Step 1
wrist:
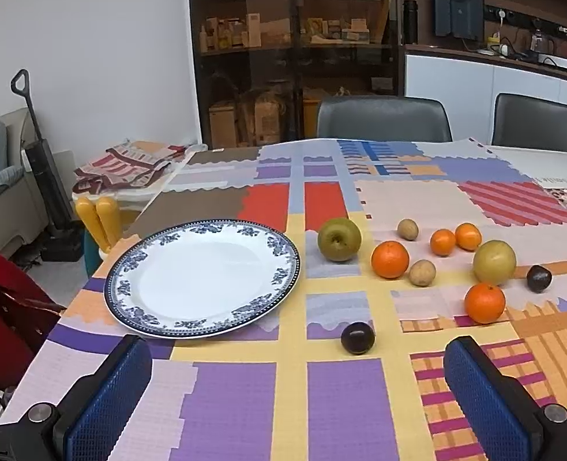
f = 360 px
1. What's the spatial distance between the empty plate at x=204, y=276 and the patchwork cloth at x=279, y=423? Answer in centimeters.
19.8 centimeters
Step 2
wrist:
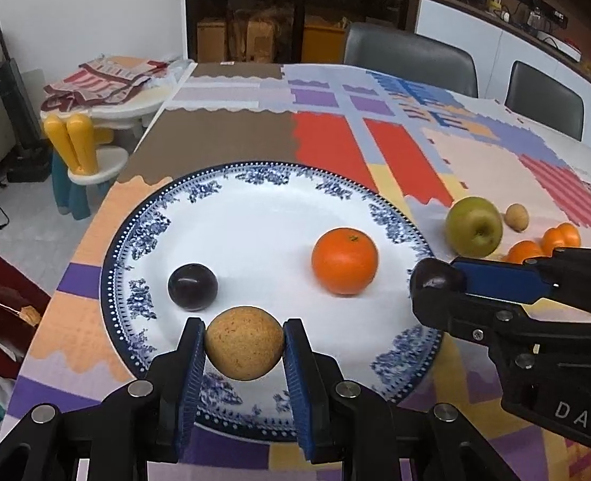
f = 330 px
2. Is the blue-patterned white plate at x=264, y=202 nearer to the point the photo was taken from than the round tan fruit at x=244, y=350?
No
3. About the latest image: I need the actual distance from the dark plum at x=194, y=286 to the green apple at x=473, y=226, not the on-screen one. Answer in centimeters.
19.7 centimeters
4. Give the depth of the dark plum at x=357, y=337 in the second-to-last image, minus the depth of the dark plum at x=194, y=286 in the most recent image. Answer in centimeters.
10.5 centimeters
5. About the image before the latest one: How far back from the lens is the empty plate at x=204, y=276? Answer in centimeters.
38.3 centimeters
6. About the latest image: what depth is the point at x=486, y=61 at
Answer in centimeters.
101.3 centimeters
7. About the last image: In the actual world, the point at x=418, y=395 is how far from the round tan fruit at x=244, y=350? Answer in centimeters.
11.8 centimeters
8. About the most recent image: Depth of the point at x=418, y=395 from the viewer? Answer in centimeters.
16.0 centimeters
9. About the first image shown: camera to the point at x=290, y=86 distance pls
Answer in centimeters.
145.6 centimeters
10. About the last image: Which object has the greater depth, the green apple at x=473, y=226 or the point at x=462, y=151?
The point at x=462, y=151
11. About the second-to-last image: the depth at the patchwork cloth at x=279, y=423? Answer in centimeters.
22.5 centimeters
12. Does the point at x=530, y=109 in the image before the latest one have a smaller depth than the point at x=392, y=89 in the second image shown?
No
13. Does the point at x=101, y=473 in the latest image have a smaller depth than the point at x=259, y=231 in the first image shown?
Yes
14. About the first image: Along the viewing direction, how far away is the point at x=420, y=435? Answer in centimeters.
20.3 centimeters
